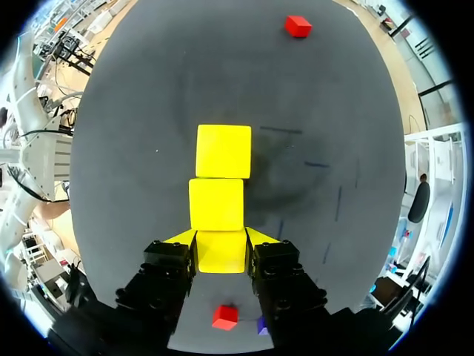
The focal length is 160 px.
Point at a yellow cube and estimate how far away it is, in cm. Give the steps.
Pixel: (224, 144)
Edges: (196, 150), (250, 152)
Size in pixels = √((250 - 196)² + (152 - 150)²) = 54 px
Physical size ≈ 3.1 cm
Depth = focal length · physical size / size in pixels = 160 · 3.1 / 54 = 9.2 cm
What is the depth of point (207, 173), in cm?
8.8
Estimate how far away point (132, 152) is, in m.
0.181
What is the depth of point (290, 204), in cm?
17.2
